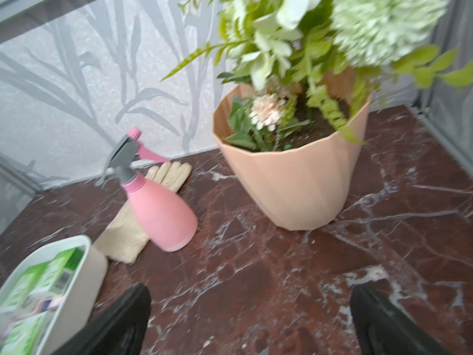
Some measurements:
TCP delta to the white storage box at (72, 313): Left 0.278 m, down 0.245 m, forward 0.139 m
end effector approach offset of the barcode: 0.167 m
the pink spray bottle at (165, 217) from gripper fingertips: 0.296 m
side shift to align with the barcode: Left 0.306 m
